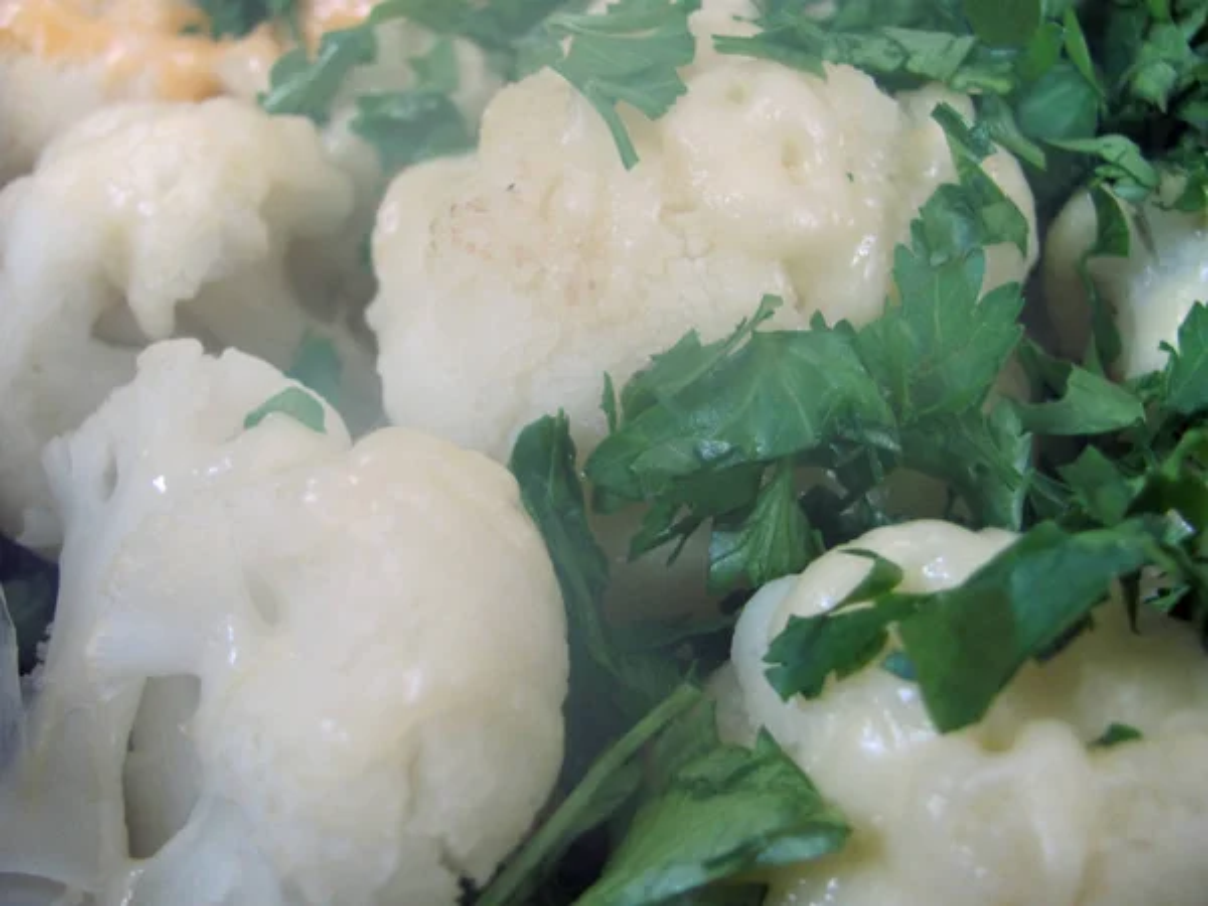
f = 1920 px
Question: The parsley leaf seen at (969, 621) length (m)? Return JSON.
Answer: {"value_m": 0.030}

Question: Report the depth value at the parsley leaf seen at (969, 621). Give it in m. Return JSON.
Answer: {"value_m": 0.141}

